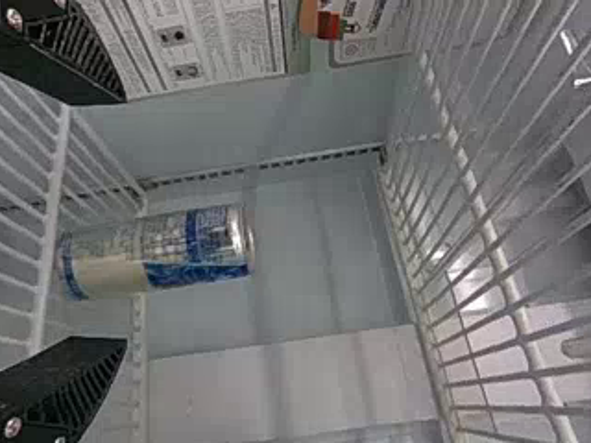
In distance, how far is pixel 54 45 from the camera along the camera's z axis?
0.405 ft

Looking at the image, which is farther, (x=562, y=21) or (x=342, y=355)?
(x=342, y=355)

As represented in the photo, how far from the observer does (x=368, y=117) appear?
15.77 inches

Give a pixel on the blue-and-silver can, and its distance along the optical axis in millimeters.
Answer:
(159,250), 258 millimeters

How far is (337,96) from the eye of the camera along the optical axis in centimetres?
36.9

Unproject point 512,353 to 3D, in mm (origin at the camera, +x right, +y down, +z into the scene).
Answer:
(194, 119, 370)

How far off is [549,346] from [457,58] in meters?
0.28

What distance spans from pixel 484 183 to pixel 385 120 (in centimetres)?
19.2

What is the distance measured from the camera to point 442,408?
350 mm

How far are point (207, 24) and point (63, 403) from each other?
0.829ft

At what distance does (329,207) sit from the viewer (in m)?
0.46

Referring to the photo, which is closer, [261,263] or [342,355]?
[342,355]

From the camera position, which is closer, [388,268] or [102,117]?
[102,117]

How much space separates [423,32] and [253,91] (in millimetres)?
141

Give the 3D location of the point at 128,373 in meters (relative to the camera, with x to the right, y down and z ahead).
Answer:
(-0.157, 0.143, 0.367)

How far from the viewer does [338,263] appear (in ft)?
1.43

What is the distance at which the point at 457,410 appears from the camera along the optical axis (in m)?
0.34

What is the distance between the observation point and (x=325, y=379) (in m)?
0.38
